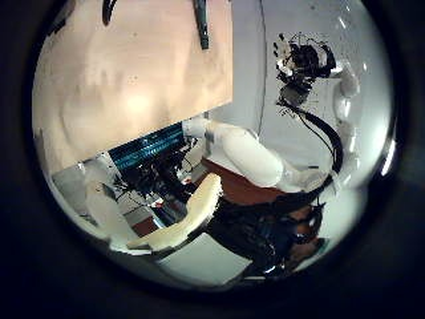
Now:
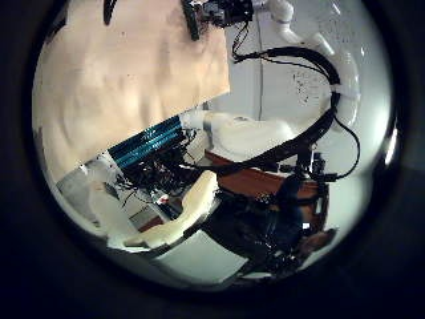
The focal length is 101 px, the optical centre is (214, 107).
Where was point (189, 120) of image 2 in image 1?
[191, 127]
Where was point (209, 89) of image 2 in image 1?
[212, 99]
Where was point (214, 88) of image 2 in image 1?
[217, 98]
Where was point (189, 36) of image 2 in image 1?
[198, 44]
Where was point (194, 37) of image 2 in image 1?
[203, 46]
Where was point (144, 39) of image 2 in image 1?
[153, 44]
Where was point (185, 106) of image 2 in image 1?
[188, 115]
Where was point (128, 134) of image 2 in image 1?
[130, 138]
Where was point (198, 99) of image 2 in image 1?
[201, 108]
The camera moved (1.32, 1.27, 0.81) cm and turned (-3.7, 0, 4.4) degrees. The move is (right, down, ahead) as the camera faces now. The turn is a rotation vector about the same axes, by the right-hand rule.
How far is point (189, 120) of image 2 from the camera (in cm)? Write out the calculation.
In image 1: (191, 127)
Lens distortion: small
Corrected for the turn = (191, 127) rotated by (3.7, 0, -4.4) degrees = (193, 122)
Parallax in x = 193 - 189 = 4 px, too small to triangulate
Depth by eye ≈ 43.1 cm
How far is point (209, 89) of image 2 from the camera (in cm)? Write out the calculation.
In image 1: (212, 99)
Lens distortion: small
Corrected for the turn = (212, 99) rotated by (3.7, 0, -4.4) degrees = (211, 93)
Parallax in y = 93 - 89 = 4 px, too small to triangulate
Depth by eye ≈ 53.6 cm
